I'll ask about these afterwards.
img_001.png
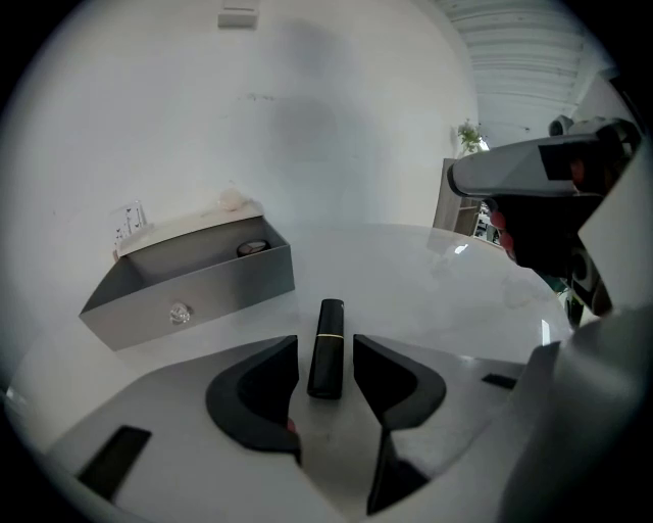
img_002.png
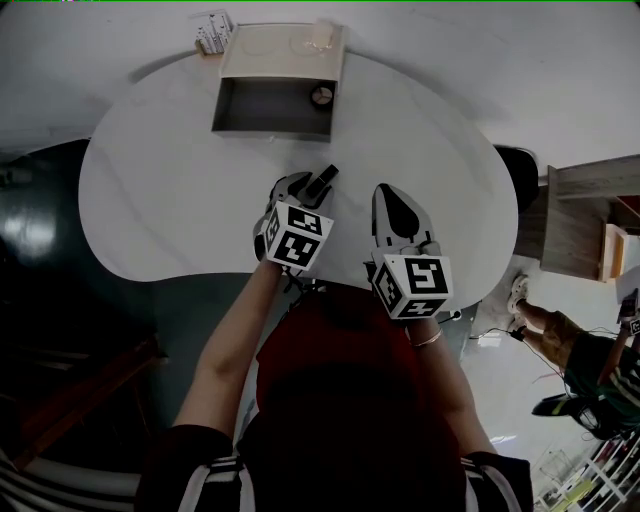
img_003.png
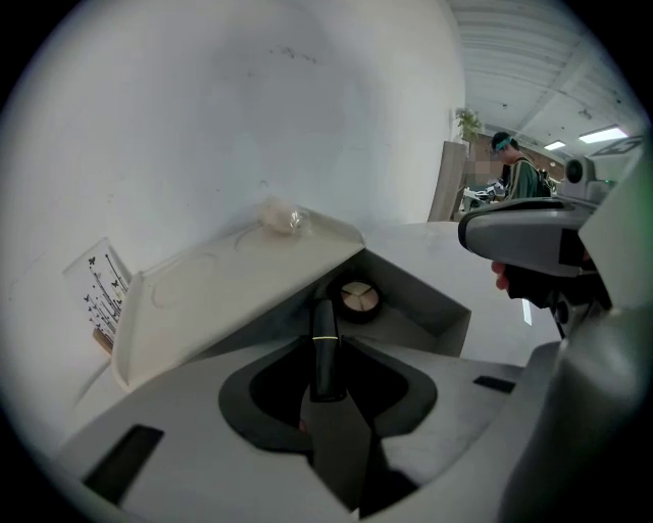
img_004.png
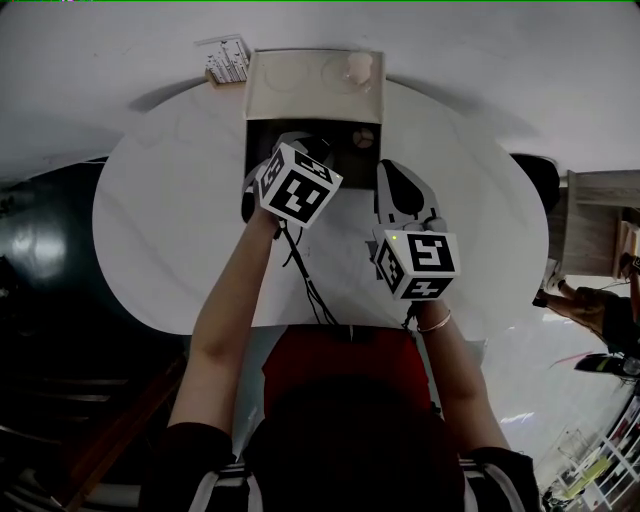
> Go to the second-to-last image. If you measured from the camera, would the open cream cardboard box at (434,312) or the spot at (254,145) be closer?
open cream cardboard box at (434,312)
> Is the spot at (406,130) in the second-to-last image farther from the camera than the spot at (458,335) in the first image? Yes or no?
Yes
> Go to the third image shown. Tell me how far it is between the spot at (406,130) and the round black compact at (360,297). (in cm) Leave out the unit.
50.1
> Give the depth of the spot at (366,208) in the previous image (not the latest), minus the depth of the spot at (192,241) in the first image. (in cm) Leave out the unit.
18.2
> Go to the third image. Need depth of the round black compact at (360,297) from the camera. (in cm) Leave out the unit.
15.8
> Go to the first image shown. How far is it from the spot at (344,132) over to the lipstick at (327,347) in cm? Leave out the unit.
48.6
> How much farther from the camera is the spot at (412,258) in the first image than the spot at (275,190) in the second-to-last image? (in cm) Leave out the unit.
3.9
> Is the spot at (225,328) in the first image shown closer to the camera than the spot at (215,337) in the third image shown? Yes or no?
No
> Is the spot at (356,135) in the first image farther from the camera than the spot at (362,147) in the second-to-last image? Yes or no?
Yes
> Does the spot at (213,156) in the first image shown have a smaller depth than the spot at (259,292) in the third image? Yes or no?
No
